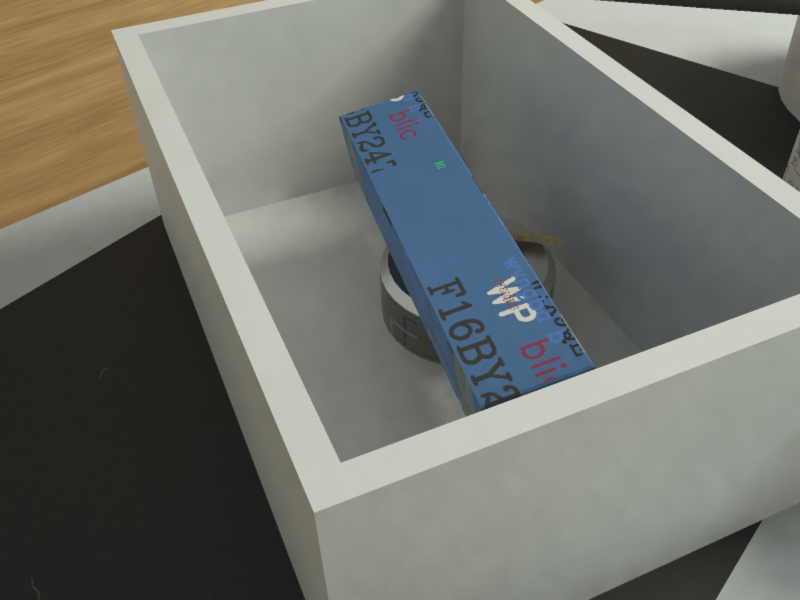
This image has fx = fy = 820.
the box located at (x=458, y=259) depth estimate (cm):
32.4
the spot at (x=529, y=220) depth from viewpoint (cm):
46.5
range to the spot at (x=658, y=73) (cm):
60.7
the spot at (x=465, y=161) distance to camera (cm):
52.1
